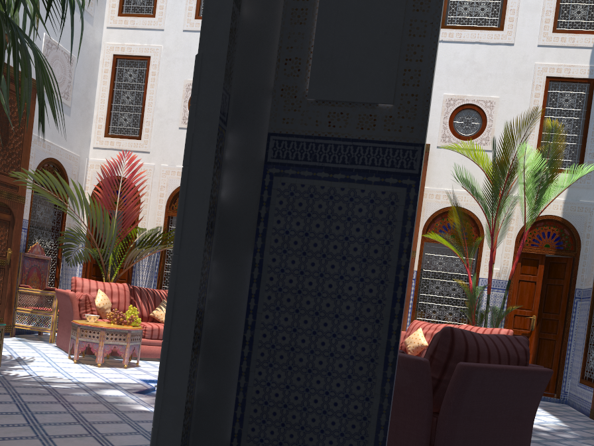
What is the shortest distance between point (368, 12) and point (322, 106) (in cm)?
30

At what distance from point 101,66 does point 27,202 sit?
2063 millimetres

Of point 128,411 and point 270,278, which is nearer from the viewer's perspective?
point 270,278

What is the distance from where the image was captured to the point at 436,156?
6.37 metres

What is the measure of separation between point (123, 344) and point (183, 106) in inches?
131

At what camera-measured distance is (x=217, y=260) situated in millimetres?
1817

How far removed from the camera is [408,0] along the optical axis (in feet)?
5.93

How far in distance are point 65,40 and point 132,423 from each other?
203 inches

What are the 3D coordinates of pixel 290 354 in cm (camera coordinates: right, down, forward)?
(-2, 39, 171)

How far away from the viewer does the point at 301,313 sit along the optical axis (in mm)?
1725

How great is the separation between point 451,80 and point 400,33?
4.95 m

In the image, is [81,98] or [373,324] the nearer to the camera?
[373,324]

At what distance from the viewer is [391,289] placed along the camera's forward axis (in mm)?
1685

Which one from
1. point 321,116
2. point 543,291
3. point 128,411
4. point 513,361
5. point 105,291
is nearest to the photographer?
point 321,116

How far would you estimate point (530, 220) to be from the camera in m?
5.22

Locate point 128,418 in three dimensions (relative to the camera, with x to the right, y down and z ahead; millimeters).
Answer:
(-860, 988, 2860)

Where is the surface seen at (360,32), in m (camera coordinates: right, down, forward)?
(0.19, -0.55, 1.82)

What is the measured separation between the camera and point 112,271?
942cm

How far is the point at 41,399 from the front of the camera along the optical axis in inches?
120

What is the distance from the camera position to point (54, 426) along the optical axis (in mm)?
2561

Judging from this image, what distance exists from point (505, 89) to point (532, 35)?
0.60 meters

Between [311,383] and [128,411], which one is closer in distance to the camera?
[311,383]

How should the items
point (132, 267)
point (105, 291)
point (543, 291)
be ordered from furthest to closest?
point (132, 267) > point (543, 291) > point (105, 291)
